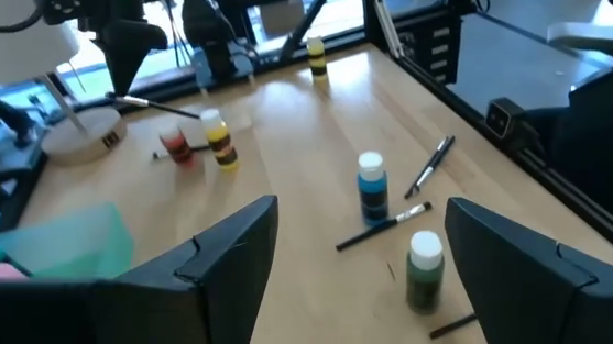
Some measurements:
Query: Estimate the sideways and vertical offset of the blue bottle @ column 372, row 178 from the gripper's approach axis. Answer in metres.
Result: right 0.038 m, down 0.110 m
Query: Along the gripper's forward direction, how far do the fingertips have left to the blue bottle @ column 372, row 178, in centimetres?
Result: roughly 26.5 cm
